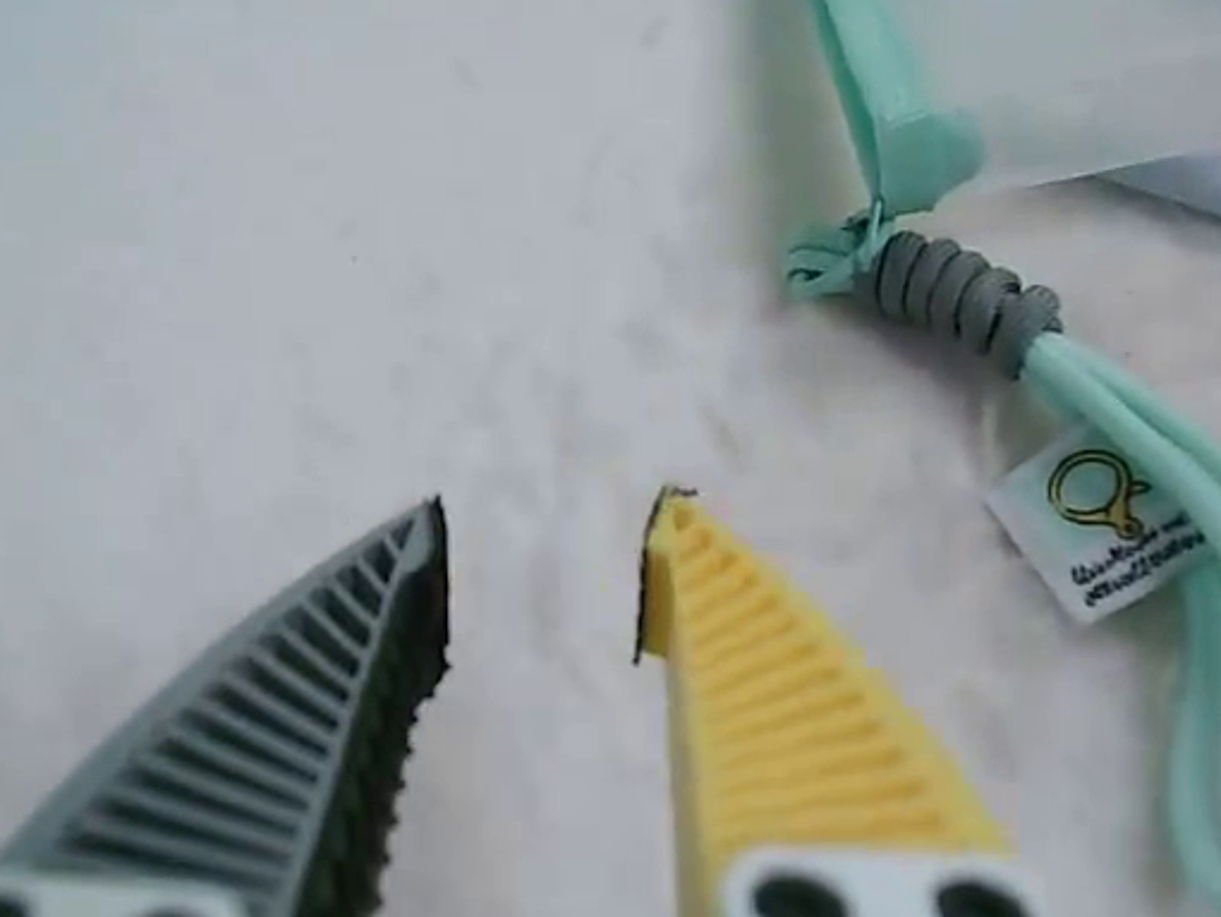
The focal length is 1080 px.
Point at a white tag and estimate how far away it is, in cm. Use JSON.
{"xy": [1104, 539], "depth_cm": 19.3}
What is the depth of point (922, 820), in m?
0.092
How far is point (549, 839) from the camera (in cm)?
19.9
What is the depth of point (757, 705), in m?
0.107
